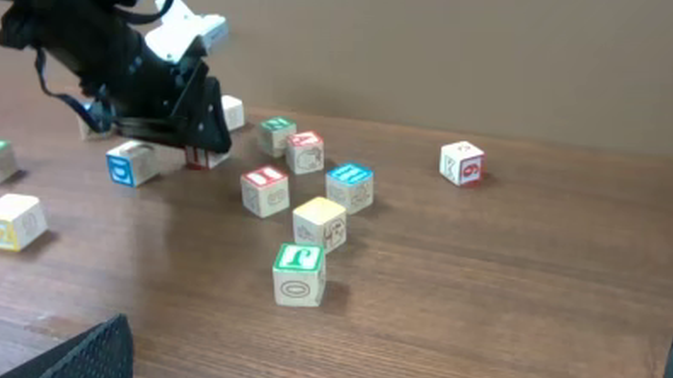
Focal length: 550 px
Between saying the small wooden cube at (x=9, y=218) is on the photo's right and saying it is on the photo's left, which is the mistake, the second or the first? The first
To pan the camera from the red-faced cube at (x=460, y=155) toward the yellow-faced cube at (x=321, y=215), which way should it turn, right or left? Left
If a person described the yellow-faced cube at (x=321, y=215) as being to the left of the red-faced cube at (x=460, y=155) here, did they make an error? No
